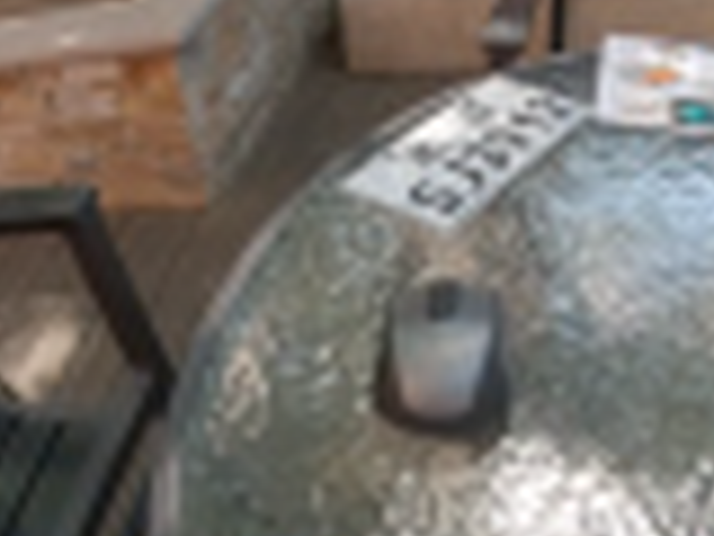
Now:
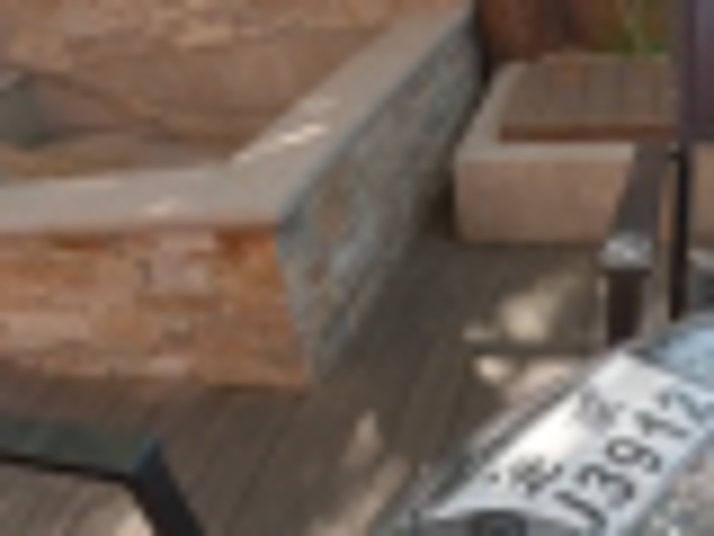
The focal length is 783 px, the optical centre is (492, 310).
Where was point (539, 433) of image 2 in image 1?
[430, 131]
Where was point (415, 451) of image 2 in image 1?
hidden
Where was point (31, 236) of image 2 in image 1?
out of view
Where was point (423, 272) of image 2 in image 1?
[313, 100]
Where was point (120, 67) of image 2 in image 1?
out of view
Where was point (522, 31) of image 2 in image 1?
out of view
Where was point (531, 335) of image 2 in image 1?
hidden
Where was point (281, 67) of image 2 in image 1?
out of view
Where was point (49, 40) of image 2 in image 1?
out of view
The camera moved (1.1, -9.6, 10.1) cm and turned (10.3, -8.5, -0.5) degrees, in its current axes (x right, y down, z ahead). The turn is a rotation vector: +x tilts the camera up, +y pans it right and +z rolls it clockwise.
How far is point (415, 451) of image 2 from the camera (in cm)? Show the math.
Match in image 1: hidden, so can't triangulate
Depth ≈ 153.1 cm
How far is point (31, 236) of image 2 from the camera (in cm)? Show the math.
Match in image 1: out of view, so can't triangulate
Depth ≈ 164.0 cm
